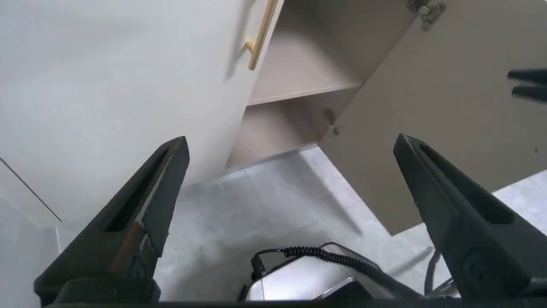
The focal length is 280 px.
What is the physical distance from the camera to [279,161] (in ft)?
3.351

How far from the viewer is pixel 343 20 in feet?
2.567

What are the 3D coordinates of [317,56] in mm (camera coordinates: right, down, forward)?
(118, -273, 747)

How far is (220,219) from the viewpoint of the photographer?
85.4 cm

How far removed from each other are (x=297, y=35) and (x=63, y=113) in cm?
59.8

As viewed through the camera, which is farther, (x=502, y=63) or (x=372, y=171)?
(x=372, y=171)

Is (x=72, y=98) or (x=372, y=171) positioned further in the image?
(x=372, y=171)

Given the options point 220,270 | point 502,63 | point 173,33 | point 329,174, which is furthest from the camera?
point 329,174

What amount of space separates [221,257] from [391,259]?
0.649 meters

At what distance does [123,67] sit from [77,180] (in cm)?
29.7

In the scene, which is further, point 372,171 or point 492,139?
point 372,171

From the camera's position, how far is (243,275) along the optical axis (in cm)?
80.5

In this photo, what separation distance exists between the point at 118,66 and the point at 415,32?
0.607 m

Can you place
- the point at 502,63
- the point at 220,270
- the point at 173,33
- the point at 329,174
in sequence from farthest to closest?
the point at 329,174 → the point at 220,270 → the point at 502,63 → the point at 173,33

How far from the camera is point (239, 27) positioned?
15.14 inches

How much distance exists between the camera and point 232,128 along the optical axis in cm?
62.3

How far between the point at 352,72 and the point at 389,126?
0.578 feet

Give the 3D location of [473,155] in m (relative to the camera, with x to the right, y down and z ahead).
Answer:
(0.437, -0.005, 0.606)

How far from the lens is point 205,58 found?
1.336 feet

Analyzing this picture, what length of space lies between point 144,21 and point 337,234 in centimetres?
88.5

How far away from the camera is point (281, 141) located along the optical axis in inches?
34.80

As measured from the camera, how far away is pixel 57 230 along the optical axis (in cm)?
67.4

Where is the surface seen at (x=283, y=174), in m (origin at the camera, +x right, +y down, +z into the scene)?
(0.036, 0.059, 1.010)
